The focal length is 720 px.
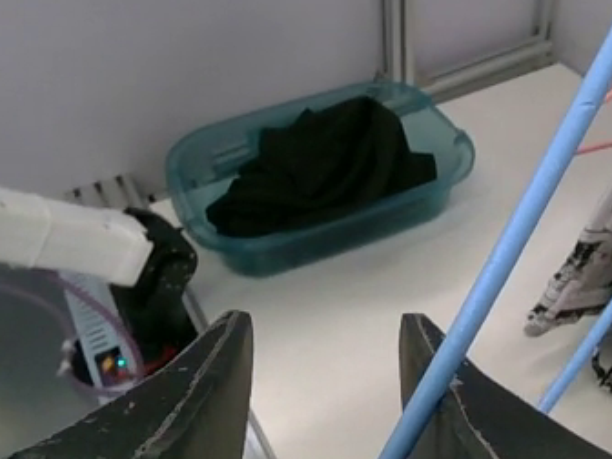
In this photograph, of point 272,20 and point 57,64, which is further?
point 272,20

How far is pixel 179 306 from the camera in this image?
75.7 centimetres

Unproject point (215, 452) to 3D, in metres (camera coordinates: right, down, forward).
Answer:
(-0.012, 0.031, 0.100)

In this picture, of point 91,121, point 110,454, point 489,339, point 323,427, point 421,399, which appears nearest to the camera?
point 110,454

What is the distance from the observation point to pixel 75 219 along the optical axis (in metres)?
0.633

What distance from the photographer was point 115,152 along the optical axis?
99.6cm

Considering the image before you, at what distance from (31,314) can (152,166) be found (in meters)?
0.285

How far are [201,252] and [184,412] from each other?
2.681 feet

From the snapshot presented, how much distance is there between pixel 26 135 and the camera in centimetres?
92.6

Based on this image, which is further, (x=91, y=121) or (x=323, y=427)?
(x=91, y=121)

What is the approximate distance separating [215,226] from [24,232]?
0.890 feet

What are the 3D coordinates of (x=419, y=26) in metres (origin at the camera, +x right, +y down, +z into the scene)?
(0.176, -0.313, 1.090)

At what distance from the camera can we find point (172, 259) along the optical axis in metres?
0.703

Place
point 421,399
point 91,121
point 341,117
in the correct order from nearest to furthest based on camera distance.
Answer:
1. point 421,399
2. point 341,117
3. point 91,121

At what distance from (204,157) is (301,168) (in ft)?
0.749

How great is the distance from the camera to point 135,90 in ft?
3.117

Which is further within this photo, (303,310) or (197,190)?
(197,190)

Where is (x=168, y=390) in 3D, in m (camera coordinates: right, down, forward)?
(-0.019, 0.022, 0.100)

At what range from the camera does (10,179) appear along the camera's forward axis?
95.4 cm

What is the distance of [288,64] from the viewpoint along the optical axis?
1.022 meters

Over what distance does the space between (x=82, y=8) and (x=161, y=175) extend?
10.64 inches

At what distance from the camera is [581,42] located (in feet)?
3.707

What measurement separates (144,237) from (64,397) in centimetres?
20.9
